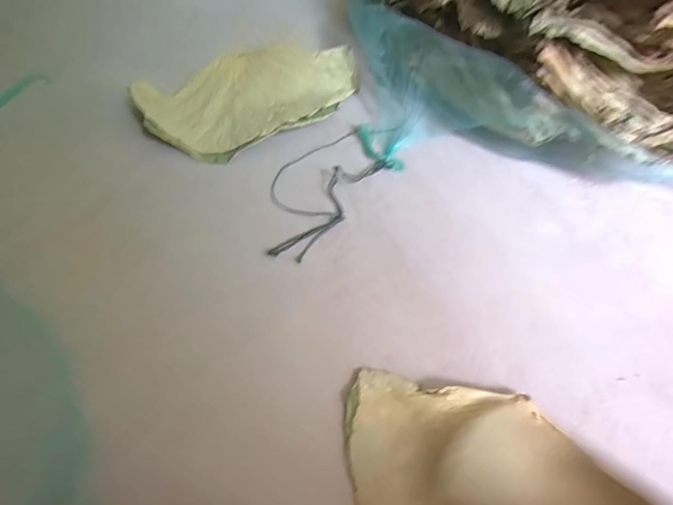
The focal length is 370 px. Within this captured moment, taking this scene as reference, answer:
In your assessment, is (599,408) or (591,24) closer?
(599,408)

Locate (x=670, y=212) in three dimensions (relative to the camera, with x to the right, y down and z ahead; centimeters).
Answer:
(57.2, -6.9, 64.0)

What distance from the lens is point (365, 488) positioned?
0.429 meters

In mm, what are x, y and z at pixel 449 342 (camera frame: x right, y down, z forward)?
(157, 125, 520)

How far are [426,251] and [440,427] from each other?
0.265 meters

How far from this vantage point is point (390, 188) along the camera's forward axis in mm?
688

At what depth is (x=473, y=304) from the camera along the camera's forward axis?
1.788 feet

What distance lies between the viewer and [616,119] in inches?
22.68

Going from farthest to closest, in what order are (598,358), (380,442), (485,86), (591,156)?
(485,86), (591,156), (598,358), (380,442)

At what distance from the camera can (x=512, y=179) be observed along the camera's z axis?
0.695 metres

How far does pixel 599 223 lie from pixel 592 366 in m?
0.268

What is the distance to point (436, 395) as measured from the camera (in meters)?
0.466

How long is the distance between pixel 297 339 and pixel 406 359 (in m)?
0.157

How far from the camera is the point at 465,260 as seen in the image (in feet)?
1.934

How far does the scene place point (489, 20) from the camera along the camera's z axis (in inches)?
24.55

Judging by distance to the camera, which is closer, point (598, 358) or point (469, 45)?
point (598, 358)

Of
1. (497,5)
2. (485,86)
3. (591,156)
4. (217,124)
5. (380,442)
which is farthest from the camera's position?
(217,124)

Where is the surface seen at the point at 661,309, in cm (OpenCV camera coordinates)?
(48.6, 8.5, 55.8)

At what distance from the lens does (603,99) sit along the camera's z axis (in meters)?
0.575

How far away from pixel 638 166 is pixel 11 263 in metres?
1.183

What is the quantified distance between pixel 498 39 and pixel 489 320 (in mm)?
475

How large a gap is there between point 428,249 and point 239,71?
24.29 inches

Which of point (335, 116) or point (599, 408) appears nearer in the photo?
point (599, 408)
